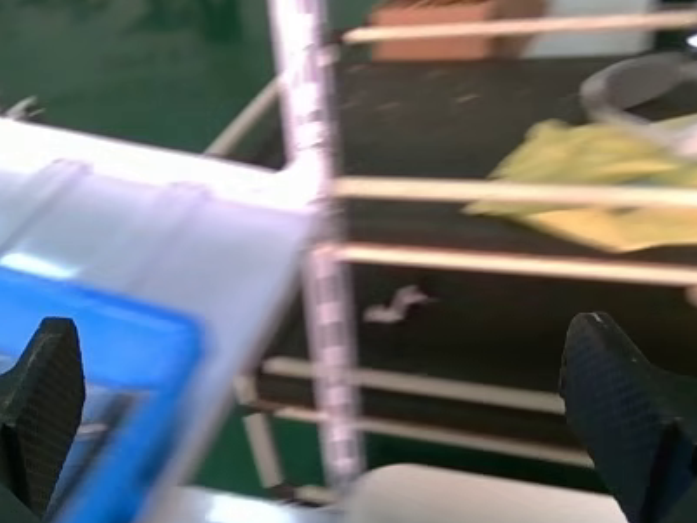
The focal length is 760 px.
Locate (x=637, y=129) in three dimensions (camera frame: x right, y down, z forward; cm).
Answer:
(42.6, -19.6, 118.4)

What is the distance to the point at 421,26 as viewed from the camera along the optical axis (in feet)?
5.297

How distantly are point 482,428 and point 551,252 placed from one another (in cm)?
37.6

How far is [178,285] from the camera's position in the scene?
52.8 cm

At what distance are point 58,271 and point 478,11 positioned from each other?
132.5cm

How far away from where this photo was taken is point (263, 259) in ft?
1.826

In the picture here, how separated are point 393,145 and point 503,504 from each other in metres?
0.757

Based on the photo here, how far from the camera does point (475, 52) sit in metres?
1.661

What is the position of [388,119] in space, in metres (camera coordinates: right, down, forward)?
(0.069, -0.260, 1.413)

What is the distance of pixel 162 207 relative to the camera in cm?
60.8

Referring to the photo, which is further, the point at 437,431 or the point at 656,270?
the point at 437,431

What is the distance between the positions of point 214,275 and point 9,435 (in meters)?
0.428

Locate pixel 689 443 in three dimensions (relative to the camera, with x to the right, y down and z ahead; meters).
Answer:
(0.051, 0.028, 0.117)

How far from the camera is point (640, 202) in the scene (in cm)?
99.4

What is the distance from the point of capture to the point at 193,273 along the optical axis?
1.776 ft

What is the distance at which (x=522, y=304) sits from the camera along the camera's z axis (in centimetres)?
148.7

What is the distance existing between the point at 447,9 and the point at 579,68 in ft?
0.999

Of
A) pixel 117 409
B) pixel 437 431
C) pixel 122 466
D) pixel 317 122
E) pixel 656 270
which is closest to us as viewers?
pixel 122 466

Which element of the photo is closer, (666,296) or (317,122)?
(317,122)

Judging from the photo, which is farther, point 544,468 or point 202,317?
point 544,468

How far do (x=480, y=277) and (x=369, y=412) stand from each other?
0.399 m

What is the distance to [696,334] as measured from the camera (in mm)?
1409

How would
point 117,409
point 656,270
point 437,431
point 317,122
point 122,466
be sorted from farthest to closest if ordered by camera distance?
point 437,431 > point 656,270 > point 317,122 > point 117,409 > point 122,466
